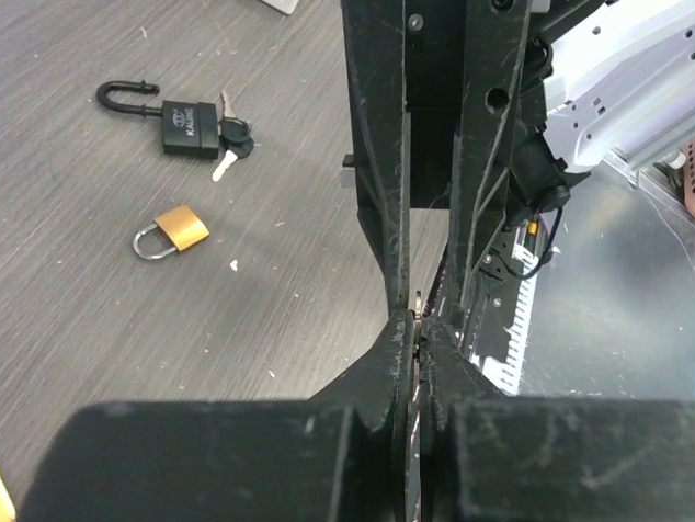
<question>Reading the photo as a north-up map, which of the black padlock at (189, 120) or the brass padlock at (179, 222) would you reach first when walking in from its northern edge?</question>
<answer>the black padlock</answer>
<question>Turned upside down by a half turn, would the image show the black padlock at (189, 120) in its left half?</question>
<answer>no</answer>
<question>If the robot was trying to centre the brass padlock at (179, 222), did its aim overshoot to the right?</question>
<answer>yes</answer>
